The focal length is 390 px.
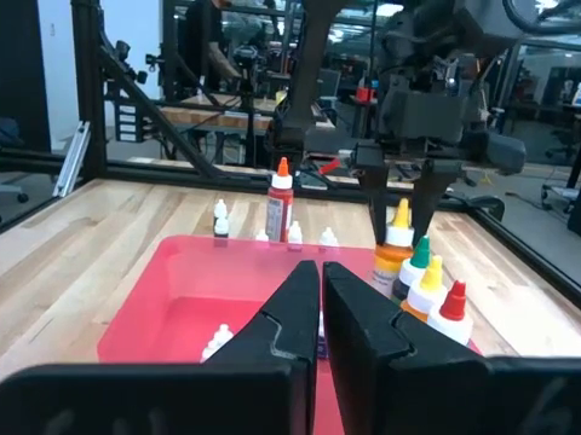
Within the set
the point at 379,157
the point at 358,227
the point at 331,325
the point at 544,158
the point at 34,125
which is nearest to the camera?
the point at 331,325

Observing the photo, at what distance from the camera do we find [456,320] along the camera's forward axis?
250mm

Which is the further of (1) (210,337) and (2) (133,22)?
(2) (133,22)

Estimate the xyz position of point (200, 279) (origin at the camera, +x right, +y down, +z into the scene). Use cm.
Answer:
(-9.3, 6.4, 40.8)

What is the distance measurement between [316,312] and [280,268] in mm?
334

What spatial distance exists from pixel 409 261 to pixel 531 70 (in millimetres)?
4860

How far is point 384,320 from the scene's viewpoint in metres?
0.071

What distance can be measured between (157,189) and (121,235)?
0.211 metres

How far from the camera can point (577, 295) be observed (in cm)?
47.8

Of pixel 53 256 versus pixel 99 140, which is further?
pixel 99 140

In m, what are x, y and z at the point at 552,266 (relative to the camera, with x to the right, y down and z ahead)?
(0.365, 0.068, 0.544)

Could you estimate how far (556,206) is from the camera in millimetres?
3724

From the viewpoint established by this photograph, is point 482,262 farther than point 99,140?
No

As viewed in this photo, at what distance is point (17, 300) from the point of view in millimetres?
379

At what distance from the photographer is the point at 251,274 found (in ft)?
1.341

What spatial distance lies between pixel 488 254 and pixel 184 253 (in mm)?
460

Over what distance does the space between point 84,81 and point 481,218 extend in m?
0.771

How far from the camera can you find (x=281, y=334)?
0.066 meters

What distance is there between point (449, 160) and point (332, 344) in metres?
0.285

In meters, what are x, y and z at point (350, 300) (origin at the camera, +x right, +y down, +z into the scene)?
(0.012, 0.017, 0.080)

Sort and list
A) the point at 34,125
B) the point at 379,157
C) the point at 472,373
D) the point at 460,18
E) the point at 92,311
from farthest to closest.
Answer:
the point at 34,125
the point at 92,311
the point at 379,157
the point at 460,18
the point at 472,373

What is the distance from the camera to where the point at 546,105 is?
4.216 metres

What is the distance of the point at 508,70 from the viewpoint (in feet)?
13.961
